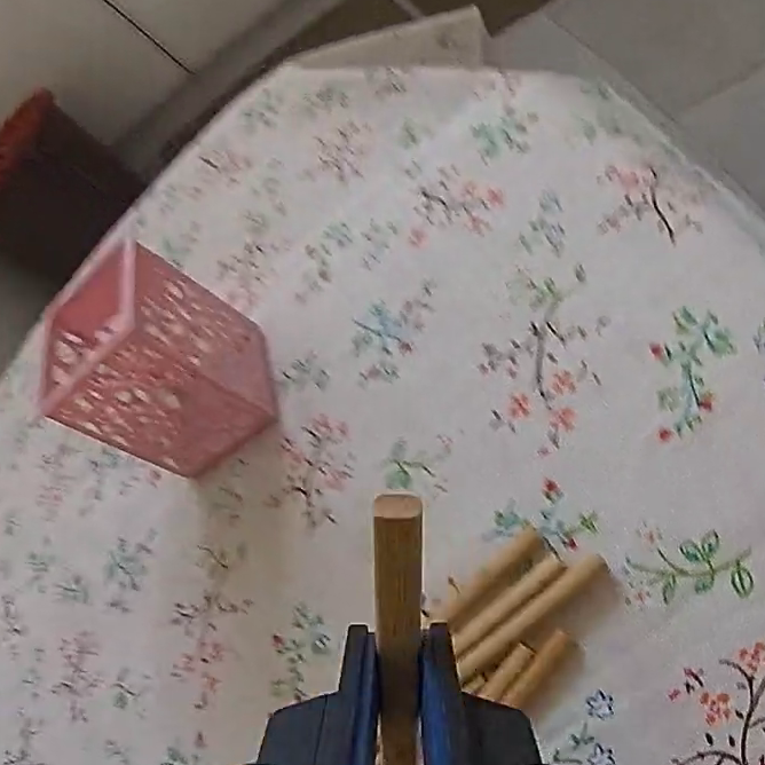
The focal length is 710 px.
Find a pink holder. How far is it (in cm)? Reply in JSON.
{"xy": [154, 368], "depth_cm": 29.5}
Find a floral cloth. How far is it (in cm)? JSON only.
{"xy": [515, 310], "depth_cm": 29.6}
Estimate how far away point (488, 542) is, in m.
0.269
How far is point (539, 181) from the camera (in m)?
0.313
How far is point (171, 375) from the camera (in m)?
0.303
